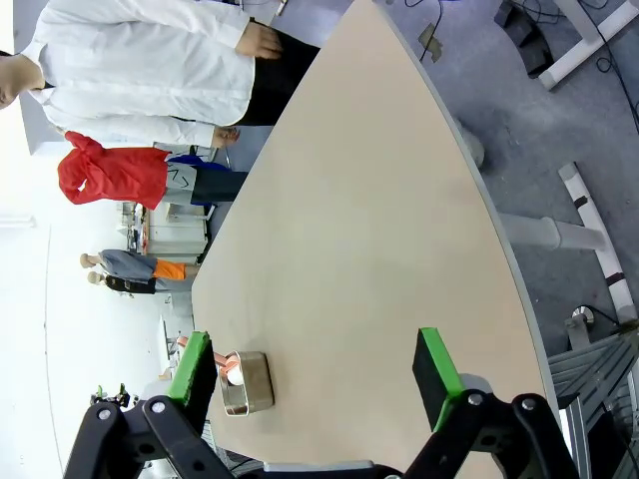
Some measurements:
Taking depth into account, what's the distance between the surface at (463, 331) and the surface at (596, 392)? Reply in plain English.
approx 27.7cm

How far away does the surface at (208, 172) sit from the point where this was shot? Reply in plain English.
About 233.3cm.

whats closer to the camera the surface at (213, 399) or the surface at (84, 198)
Reply in plain English.
That's the surface at (213, 399).

I want to know how far the surface at (596, 392) is from the camera. Reply in plain English.
Depth: 35.1cm.

